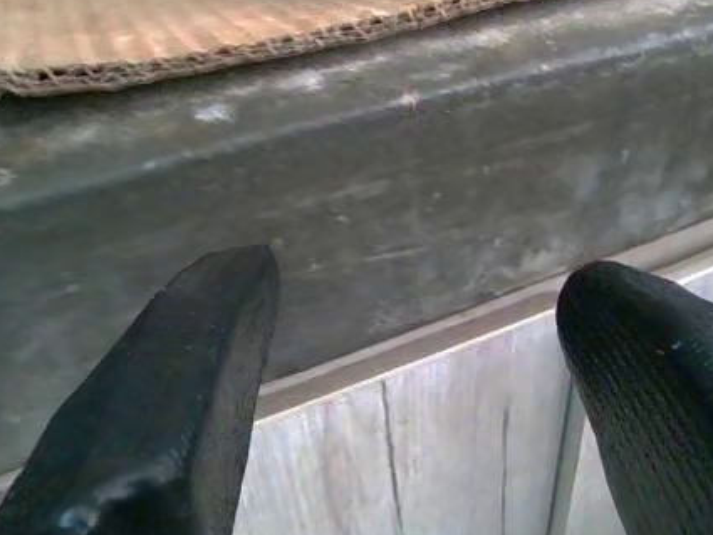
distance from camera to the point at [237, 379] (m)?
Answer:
0.077
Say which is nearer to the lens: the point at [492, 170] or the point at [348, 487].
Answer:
point at [492, 170]
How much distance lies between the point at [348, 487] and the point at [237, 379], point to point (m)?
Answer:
0.173
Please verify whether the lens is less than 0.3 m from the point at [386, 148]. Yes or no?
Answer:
yes
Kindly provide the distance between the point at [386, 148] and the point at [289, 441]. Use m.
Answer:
0.099
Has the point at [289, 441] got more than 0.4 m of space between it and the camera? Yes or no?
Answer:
no
